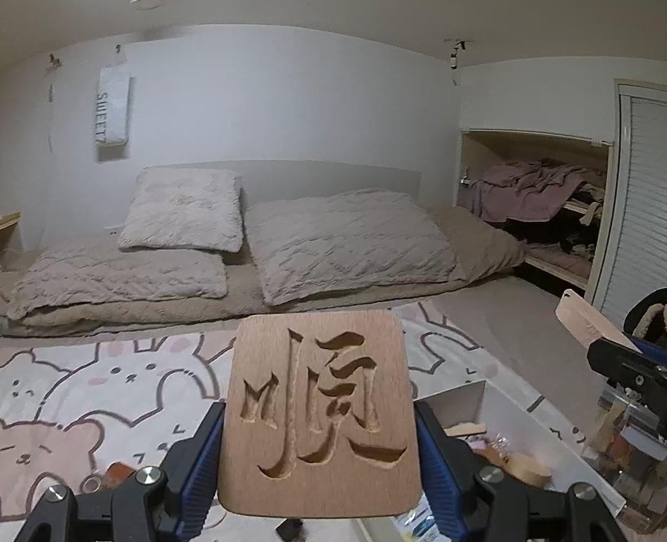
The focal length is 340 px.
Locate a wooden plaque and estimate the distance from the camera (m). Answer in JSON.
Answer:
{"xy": [320, 418], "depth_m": 0.097}

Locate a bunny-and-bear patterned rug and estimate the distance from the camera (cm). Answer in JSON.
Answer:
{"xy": [45, 412], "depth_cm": 43.4}

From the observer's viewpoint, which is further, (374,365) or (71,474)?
(71,474)

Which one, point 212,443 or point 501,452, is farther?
point 501,452

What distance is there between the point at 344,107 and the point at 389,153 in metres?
0.284

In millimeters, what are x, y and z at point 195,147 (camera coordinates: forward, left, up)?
(1115, 494, 470)

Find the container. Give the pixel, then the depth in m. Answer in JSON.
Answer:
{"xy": [458, 399], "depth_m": 0.464}

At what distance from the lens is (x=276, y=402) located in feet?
0.331

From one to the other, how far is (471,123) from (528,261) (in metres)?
0.702

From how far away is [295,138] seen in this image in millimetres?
1248

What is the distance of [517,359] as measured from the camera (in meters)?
0.721

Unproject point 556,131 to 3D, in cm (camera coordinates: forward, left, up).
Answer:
(99.7, -83.4, 56.0)

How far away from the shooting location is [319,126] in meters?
1.267

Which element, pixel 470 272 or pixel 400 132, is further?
pixel 400 132

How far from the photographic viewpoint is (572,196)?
1.011 m

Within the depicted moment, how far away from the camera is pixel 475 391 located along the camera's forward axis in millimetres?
474

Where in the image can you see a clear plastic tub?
(645, 467)

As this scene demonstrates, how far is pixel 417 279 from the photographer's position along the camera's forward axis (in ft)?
3.513

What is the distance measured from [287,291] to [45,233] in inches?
39.70

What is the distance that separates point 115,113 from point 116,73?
0.501 ft

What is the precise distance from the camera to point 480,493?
6.4 cm
